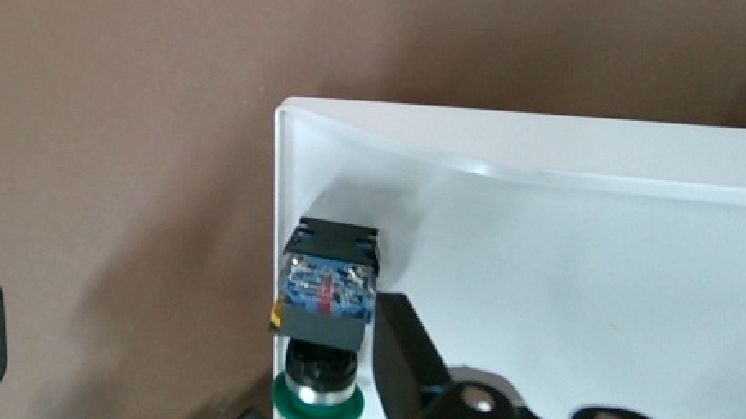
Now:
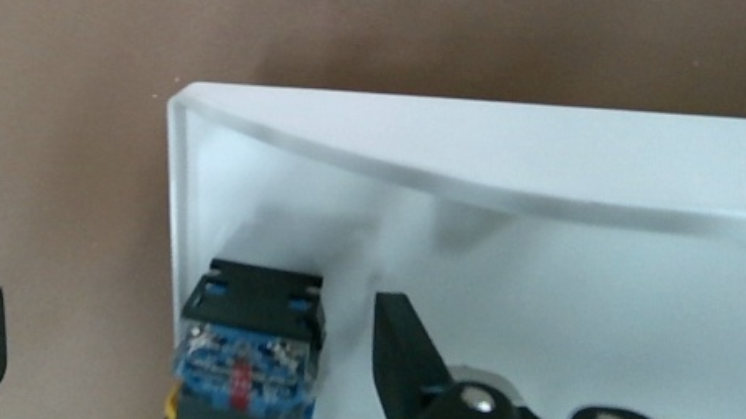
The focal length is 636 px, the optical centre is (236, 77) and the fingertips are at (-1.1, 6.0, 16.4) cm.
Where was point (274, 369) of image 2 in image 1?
[347, 284]
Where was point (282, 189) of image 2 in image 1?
[352, 168]
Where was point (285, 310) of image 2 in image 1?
[354, 248]
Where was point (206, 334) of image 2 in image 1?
[303, 263]
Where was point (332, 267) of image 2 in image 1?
[385, 222]
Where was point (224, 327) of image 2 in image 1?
[314, 257]
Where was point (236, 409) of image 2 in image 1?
[322, 312]
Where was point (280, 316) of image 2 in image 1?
[351, 251]
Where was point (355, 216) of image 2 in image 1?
[404, 186]
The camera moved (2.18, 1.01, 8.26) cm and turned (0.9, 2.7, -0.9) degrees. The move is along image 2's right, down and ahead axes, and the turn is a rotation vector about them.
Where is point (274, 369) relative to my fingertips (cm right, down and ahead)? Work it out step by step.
In image 1: (347, 284)
Lens distortion: small
Corrected for the turn = (347, 284) rotated by (-0.9, -2.7, 0.9) degrees = (314, 295)
Shift in y = 295 − 369 = -74 px
Pixels from centre = 295 − 77 = 218 px
Depth = (focal length × move down − pixels from centre × move ahead) / shift = (636 × 1.01 − 218 × 8.26) / (-74) = (642.36 − 1800.68) / (-74) = -1158.32 / (-74) = 15.7 cm
Right of the camera = (x − centre x) × depth / focal length = (274 − 236) × 15.7 / 636 = 0.9 cm
Down from the camera = (y − centre y) × depth / focal length = (369 − 77) × 15.7 / 636 = 7.2 cm
From the fingertips = (right, down, depth) − fingertips = (0.9, 7.2, 15.7) − (-1.1, 6.0, 16.4) = (2.0, 1.2, -0.7) cm
If I closed now, would that point be between the fingertips? maybe
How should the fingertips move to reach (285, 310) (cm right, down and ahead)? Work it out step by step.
In image 1: (354, 248)
Lens distortion: small
Corrected for the turn = (354, 248) rotated by (-0.9, -2.7, 0.9) degrees = (321, 259)
Shift in y = 259 − 310 = -51 px
Pixels from centre = 259 − 77 = 182 px
Depth = (focal length × move down − pixels from centre × move ahead) / shift = (636 × 1.01 − 182 × 8.26) / (-51) = (642.36 − 1503.32) / (-51) = -860.96 / (-51) = 16.9 cm
Right of the camera = (x − centre x) × depth / focal length = (285 − 236) × 16.9 / 636 = 1.3 cm
Down from the camera = (y − centre y) × depth / focal length = (310 − 77) × 16.9 / 636 = 6.2 cm
From the fingertips = (right, down, depth) − fingertips = (1.3, 6.2, 16.9) − (-1.1, 6.0, 16.4) = (2.4, 0.2, 0.5) cm
If I closed now, would that point be between the fingertips? maybe
